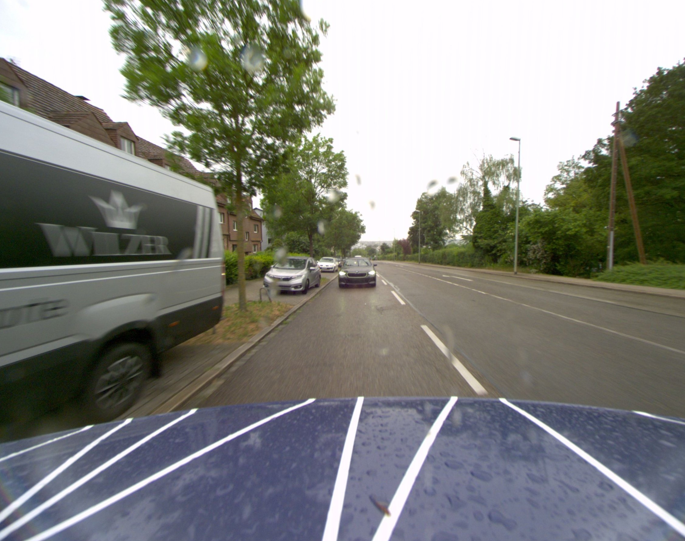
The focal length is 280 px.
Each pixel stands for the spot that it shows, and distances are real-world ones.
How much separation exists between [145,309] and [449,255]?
4135cm

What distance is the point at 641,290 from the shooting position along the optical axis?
447 inches

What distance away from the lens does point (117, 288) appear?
2773 mm

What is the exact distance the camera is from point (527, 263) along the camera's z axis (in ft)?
72.1

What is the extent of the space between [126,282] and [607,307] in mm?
11773

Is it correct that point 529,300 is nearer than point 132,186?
No

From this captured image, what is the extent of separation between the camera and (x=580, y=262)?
18.7 m

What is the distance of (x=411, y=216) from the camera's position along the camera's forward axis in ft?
186

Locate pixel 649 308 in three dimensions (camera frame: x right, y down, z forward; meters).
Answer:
(9.52, 1.18, 7.93)

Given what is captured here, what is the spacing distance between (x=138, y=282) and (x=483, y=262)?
31.8 m

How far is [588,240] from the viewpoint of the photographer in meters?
16.5

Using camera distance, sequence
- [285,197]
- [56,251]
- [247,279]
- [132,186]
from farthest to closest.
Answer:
[247,279], [285,197], [132,186], [56,251]

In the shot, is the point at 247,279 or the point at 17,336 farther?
the point at 247,279

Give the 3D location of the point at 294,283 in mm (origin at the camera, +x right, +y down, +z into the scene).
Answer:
(-1769, 491, 10847)

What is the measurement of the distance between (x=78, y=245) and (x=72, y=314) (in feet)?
1.79

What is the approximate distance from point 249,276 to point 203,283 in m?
12.4

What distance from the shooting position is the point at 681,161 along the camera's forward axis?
15561 mm

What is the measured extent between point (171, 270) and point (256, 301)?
677 cm

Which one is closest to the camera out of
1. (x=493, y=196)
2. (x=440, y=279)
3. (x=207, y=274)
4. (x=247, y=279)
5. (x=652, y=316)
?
(x=207, y=274)

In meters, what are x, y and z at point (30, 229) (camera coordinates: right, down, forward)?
(-2.16, -0.29, 2.08)

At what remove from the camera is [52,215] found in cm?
227

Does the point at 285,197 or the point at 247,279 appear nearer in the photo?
the point at 285,197

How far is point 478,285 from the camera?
1408 cm
